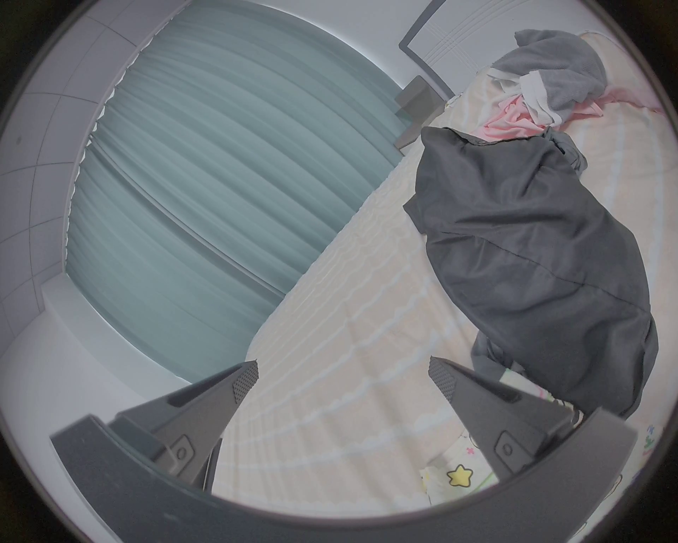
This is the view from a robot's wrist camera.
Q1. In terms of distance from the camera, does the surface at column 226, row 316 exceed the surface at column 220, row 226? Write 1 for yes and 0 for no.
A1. 1

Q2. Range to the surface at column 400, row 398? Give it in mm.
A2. Around 182 millimetres

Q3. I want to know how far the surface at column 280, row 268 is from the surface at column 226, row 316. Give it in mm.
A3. Around 635 millimetres

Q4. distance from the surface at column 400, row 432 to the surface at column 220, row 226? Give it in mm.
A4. Around 1335 millimetres

